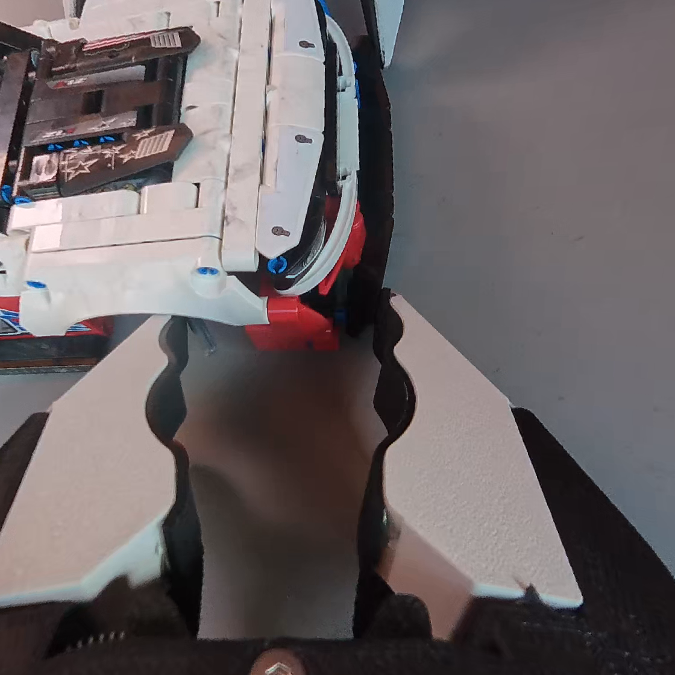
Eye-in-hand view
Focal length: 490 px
- the point at column 587, row 270 depth estimate: 15.6 cm
- distance from camera to the point at column 383, row 445: 9.2 cm
- distance between the point at column 402, row 161 and the point at column 496, row 21: 6.7 cm
